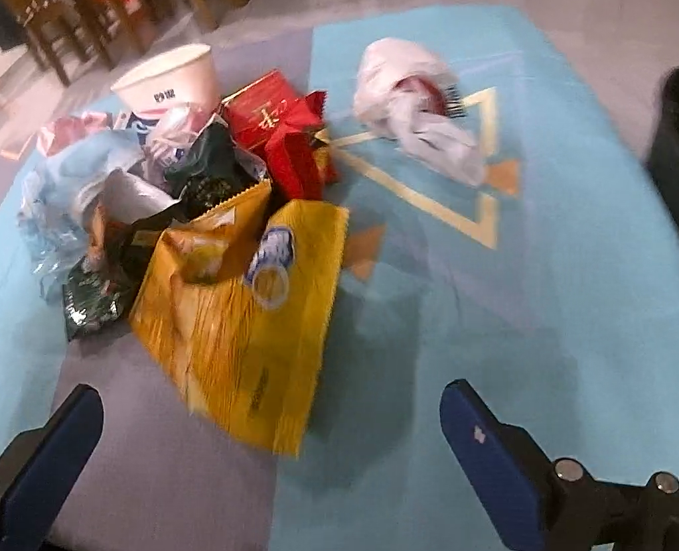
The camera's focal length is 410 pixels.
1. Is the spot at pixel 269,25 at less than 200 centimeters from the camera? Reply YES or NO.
YES
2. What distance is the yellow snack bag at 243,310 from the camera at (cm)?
That's 14.8 centimeters.
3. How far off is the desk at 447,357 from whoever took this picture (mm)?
Estimated at 168 millimeters.
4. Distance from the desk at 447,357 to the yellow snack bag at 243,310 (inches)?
Estimated: 3.4 inches.
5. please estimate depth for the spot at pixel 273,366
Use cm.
14.8 centimeters.
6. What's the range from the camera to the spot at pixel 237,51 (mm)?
It's 406 millimeters away.
